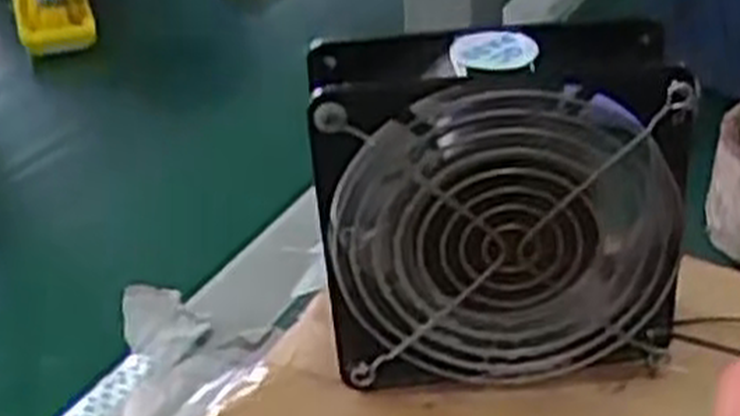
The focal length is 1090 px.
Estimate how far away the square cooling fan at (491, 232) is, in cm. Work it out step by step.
Edges: (316, 203), (683, 203)
True span ≈ 12.5 cm
Span in the image = 683 - 316 = 367 px
Distance = focal length × true span / span in the image = 1090 × 12.5 / 367 = 37.1 cm
